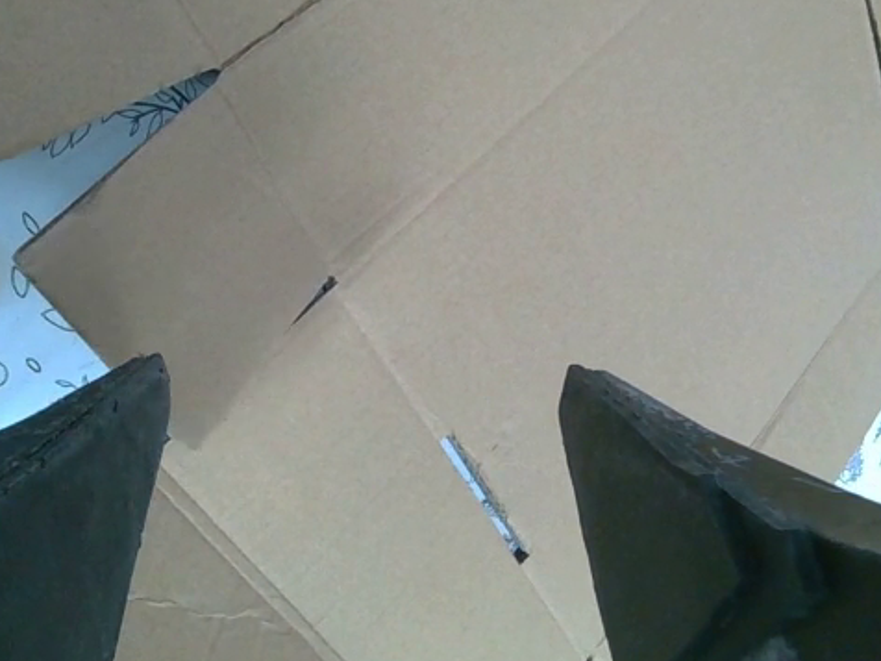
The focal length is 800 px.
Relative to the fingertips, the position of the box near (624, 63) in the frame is higher.
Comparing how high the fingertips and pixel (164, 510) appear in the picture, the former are higher.
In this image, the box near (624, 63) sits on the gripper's right.
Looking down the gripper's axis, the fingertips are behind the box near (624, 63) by 0.128 meters.
